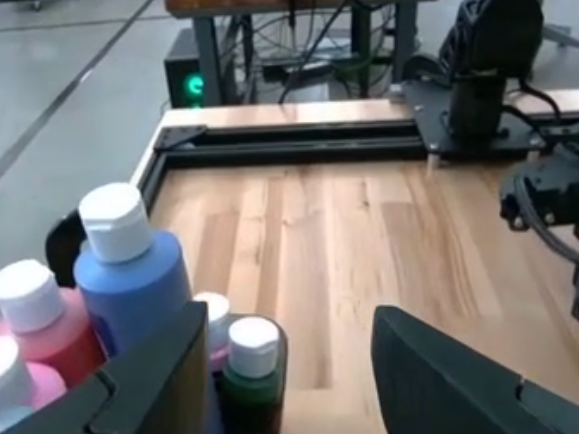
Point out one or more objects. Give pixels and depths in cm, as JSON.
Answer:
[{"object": "tray", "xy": [276, 400], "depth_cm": 30.8}]

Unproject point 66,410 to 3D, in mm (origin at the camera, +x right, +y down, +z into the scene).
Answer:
(-26, 23, 62)

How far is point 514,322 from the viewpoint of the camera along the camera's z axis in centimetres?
44.3

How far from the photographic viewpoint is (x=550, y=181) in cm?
38.0

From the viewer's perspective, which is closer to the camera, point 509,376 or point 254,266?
point 509,376

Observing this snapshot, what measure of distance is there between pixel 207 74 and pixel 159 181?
45.82 inches

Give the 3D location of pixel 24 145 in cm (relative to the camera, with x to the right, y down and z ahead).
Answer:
(-136.0, -36.8, 277.1)

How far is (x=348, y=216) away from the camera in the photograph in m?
0.578

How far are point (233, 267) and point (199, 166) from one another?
0.675ft

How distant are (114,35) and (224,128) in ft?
13.155

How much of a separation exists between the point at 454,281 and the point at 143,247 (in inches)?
12.68

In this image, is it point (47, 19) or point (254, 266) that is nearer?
point (254, 266)

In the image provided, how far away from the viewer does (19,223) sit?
2.163 m

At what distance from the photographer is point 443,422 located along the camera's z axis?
0.252 ft

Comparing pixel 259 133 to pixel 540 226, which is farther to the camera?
pixel 259 133

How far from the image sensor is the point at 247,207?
60.0 cm

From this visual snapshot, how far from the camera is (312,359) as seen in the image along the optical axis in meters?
0.418

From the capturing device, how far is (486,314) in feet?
1.480
